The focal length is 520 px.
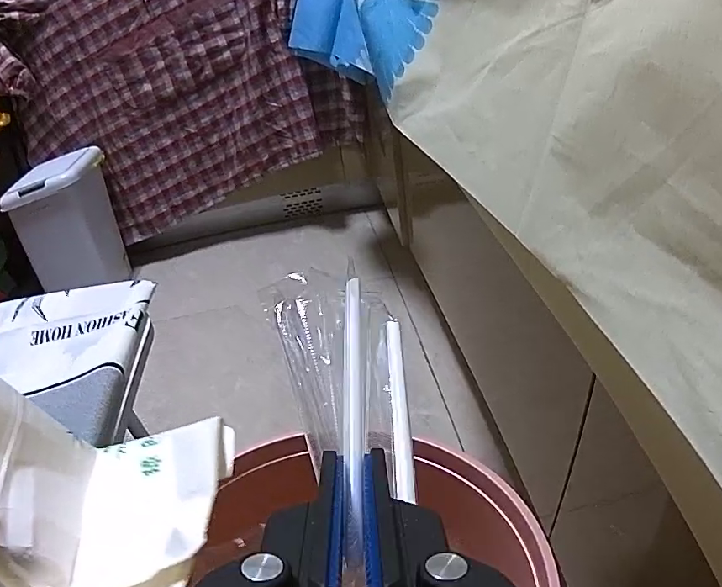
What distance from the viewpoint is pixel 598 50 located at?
0.513ft

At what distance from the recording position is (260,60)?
3.392ft

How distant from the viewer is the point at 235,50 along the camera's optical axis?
1.02 meters

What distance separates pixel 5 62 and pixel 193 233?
0.66 meters

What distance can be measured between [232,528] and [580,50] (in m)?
0.35

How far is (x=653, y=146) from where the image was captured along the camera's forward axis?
0.13 metres

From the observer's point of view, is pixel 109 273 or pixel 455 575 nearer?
pixel 455 575

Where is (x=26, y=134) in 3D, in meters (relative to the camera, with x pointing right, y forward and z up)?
(-0.793, 1.011, 0.401)

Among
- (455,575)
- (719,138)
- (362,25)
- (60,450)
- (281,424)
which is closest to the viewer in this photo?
(455,575)

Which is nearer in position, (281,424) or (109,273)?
(281,424)

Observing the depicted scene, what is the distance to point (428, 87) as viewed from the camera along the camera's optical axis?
336 mm

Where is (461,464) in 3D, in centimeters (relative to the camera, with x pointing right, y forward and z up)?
(6.4, 30.6, -10.6)

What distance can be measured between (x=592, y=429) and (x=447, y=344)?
52.5 cm

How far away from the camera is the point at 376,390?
0.14 m

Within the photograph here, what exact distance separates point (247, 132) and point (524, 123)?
1.00m

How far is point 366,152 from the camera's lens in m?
1.18

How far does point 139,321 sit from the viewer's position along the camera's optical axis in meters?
0.41
